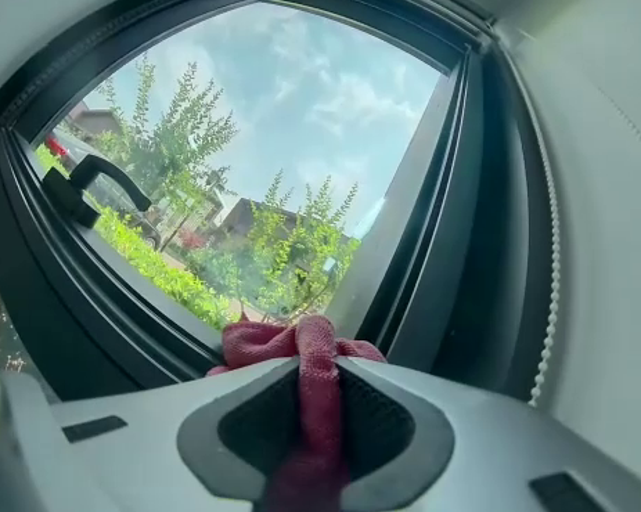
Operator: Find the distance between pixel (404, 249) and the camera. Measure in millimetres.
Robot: approximately 156 millimetres
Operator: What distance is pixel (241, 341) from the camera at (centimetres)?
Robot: approximately 12.0 centimetres
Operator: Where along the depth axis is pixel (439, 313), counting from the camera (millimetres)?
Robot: approximately 116 millimetres
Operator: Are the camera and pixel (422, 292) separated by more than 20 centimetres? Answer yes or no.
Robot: no
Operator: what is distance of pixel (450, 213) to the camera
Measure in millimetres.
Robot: approximately 140 millimetres
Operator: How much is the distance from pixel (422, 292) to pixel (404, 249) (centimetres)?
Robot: approximately 4.5 centimetres
